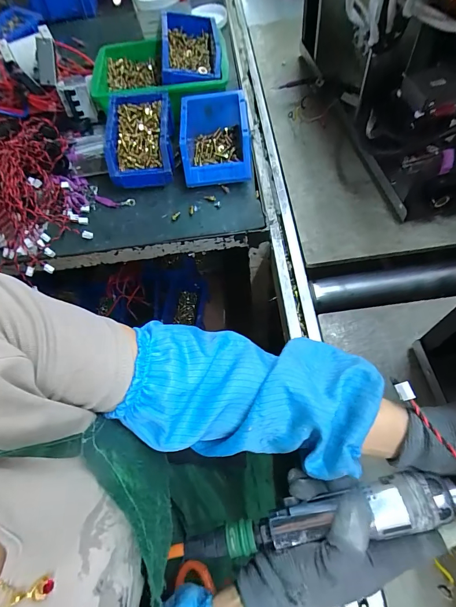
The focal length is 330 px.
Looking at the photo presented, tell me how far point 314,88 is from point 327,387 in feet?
2.117

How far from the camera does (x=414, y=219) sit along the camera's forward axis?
511 mm

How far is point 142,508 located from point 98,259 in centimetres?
40.3

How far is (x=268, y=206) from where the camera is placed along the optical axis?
1.829ft

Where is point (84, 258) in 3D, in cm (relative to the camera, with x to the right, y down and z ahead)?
(-23.0, -7.2, 53.4)

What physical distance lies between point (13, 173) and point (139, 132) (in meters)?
0.209

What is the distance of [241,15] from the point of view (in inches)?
35.91

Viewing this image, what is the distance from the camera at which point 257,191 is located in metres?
0.554

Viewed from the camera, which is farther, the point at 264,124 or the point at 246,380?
the point at 264,124

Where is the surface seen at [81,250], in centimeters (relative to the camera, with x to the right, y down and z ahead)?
(-23.3, -8.5, 53.0)

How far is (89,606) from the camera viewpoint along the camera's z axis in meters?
0.196

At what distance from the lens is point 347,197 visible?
1.825ft

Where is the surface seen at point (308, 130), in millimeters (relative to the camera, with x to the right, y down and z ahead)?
(157, -337, 649)

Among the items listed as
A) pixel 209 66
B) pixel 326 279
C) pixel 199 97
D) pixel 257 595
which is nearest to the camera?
pixel 257 595

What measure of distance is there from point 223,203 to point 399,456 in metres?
0.433

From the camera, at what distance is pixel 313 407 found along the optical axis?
0.858 feet

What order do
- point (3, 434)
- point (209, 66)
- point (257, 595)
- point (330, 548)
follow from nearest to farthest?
point (3, 434) < point (330, 548) < point (257, 595) < point (209, 66)

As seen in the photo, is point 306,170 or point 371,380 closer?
point 371,380

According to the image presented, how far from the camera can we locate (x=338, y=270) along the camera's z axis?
50.5cm

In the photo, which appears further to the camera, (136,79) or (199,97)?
(136,79)

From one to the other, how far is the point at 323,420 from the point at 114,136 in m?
0.538

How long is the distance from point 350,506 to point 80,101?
0.752 meters

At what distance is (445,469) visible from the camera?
26.9 cm
